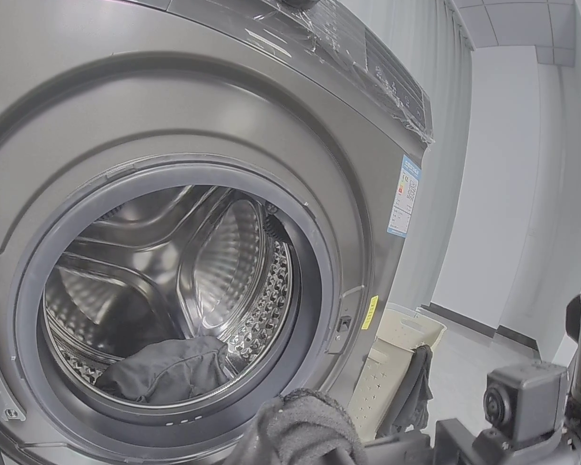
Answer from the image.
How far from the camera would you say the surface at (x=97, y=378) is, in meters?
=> 0.307 meters.
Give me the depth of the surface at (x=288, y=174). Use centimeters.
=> 22.5 centimeters.
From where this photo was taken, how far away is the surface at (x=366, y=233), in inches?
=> 11.9 inches.
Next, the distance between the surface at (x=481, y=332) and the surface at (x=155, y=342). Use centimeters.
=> 254.2 centimeters.
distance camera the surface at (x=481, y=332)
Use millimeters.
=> 1793 millimeters.
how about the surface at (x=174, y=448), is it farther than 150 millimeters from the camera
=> Yes.
